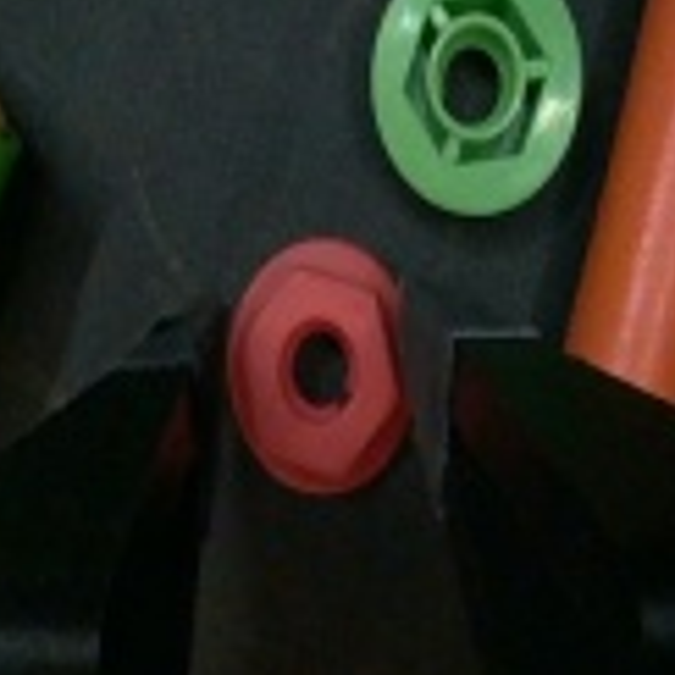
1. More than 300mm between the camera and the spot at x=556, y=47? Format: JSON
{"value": false}
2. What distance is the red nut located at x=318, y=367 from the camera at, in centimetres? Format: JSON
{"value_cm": 15.0}
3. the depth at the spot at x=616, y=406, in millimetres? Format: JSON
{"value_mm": 100}
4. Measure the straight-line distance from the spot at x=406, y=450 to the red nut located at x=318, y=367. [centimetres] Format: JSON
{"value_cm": 1.9}
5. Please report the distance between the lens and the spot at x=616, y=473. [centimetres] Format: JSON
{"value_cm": 8.8}
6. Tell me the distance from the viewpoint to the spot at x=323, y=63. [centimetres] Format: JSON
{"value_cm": 15.0}
